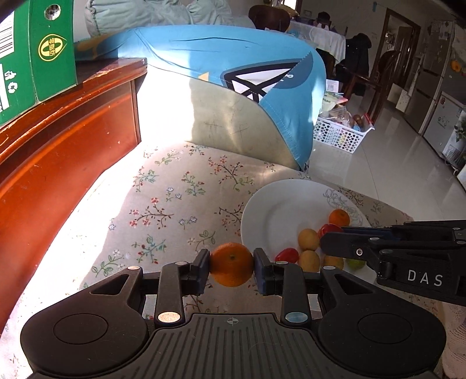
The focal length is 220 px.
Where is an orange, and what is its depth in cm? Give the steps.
Position in the image: (231, 264)
Edges: (231, 242), (231, 287)
Size in pixels = 287 - 242 = 45 px
Physical size ~ 3.1 cm
Depth = focal length * physical size / size in pixels = 220 * 3.1 / 45 = 15.2 cm
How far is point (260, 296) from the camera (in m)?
0.221
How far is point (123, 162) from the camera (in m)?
0.337
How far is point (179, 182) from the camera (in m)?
0.322
